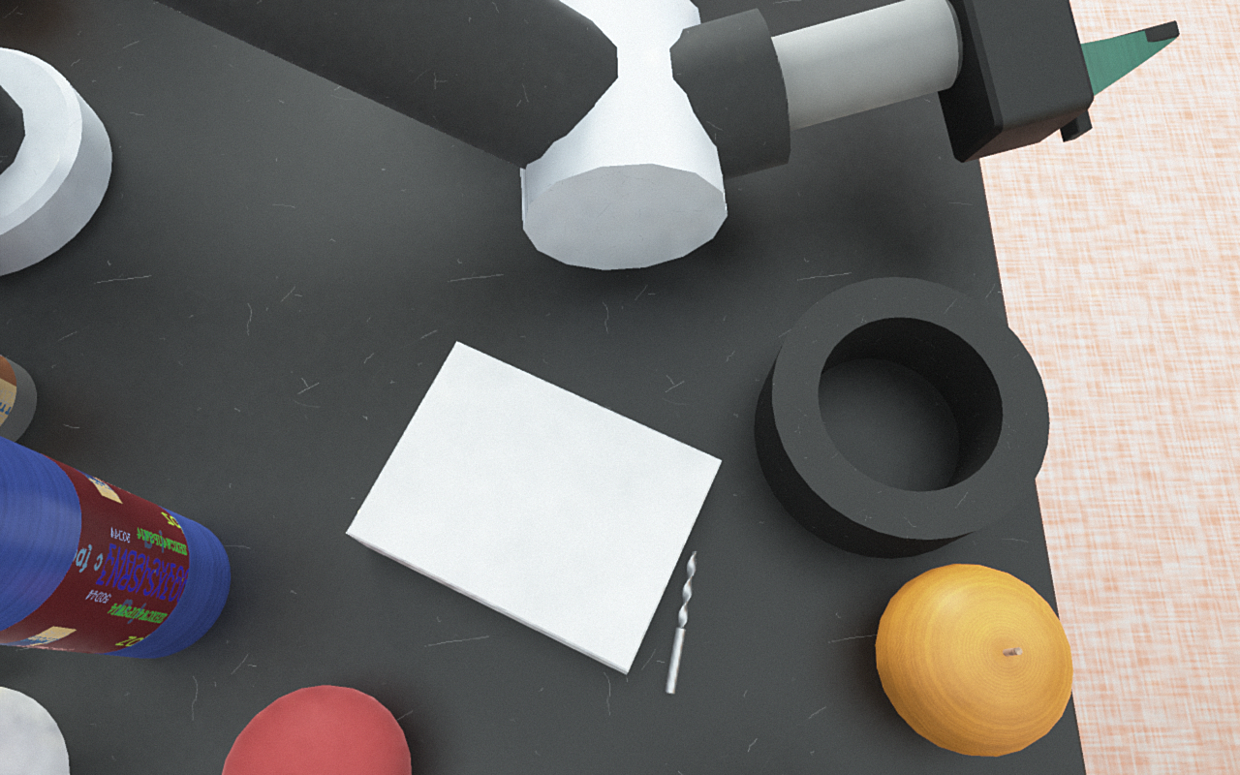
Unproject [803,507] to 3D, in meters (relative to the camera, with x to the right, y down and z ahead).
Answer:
(0.078, 0.051, 0.373)

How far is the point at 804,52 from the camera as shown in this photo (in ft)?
1.215

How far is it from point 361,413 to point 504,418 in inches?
3.14

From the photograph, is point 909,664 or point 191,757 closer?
point 909,664

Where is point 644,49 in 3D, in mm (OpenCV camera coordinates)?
(10, -138, 359)

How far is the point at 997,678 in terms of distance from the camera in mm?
311

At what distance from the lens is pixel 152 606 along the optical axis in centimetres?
32.5

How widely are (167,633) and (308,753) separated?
0.088 metres

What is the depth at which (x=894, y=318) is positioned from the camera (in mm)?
377

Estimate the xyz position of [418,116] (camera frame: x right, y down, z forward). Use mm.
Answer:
(-77, -104, 339)

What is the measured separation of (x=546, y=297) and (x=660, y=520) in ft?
0.433

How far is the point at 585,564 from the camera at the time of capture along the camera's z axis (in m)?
0.352

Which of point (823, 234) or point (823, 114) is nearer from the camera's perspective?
point (823, 114)

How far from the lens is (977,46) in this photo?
357mm

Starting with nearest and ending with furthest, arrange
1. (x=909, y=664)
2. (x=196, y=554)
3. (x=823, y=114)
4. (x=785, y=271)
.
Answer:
(x=909, y=664) < (x=196, y=554) < (x=823, y=114) < (x=785, y=271)

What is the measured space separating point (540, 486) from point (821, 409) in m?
0.140

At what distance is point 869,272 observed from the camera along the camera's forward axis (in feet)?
1.433

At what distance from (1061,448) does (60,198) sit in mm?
1143

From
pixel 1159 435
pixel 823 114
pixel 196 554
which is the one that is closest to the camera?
pixel 196 554

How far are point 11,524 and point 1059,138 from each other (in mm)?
1428

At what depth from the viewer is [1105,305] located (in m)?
1.236

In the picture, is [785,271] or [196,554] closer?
[196,554]

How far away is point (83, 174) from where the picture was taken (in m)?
0.426
